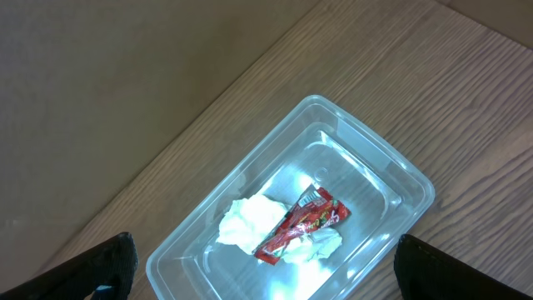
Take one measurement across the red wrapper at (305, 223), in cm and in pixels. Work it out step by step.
Real size ≈ 12.2 cm
Opposite edges: (268, 262), (332, 197)
Apparent size = √((332 − 268)² + (262 − 197)²) = 91 px
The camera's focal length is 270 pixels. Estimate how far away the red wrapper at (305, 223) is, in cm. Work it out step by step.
Distance from the camera = focal length × real size / apparent size = 270 × 12.2 / 91 = 36.2 cm
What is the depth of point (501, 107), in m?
0.378
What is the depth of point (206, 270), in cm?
42.1
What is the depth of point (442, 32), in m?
0.434
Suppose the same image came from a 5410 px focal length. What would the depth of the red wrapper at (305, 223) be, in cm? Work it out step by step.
Distance from the camera = focal length × real size / apparent size = 5410 × 12.2 / 91 = 725.3 cm
